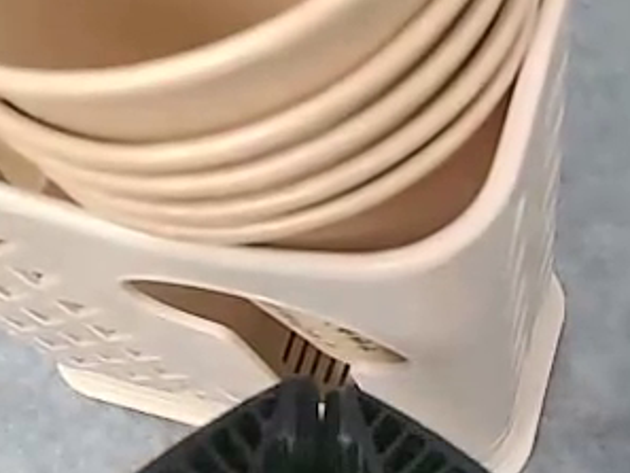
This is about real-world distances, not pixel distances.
Prompt: How far off is the spot at (223, 395) from the spot at (597, 85)?
Response: About 6.2 inches, straight-line.

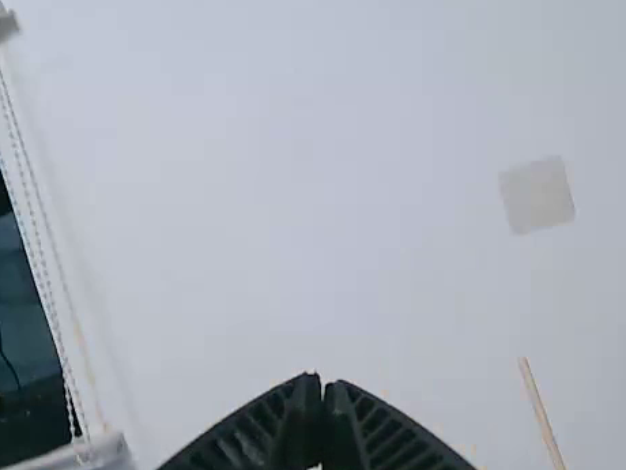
Prompt: How far off is the white wall near (370, 134) from the spot at (462, 147)?
Response: About 3.5 inches, straight-line.

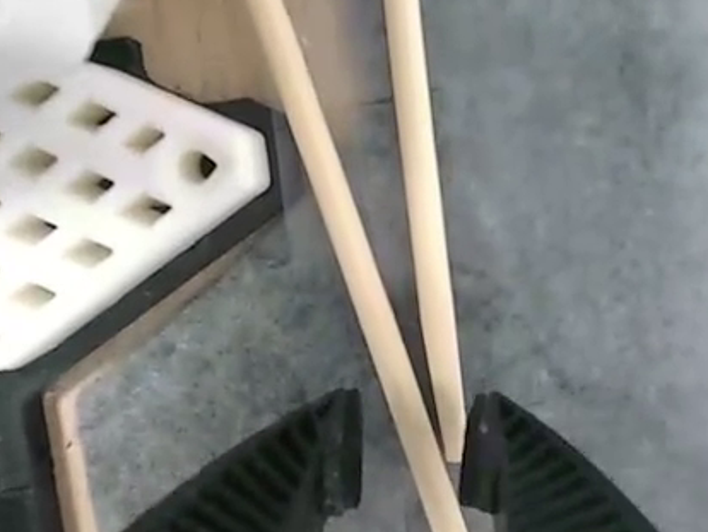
Prompt: How far off is the wooden board near (212, 28) from the spot at (678, 252)?
Response: About 3.4 inches, straight-line.

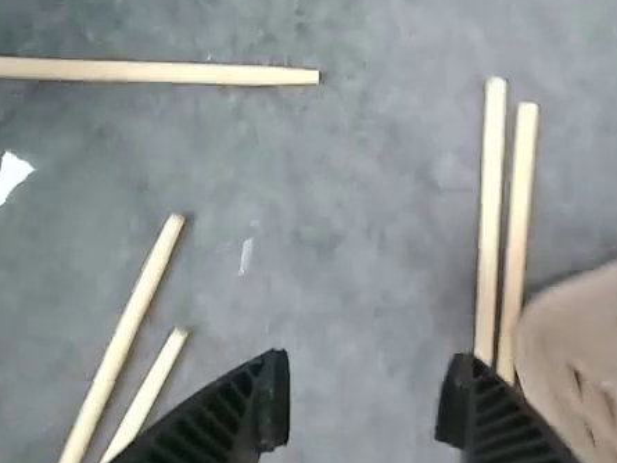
Prompt: How far off is the tabletop near (341, 214) from the spot at (266, 15)?
Response: About 2.5 inches, straight-line.

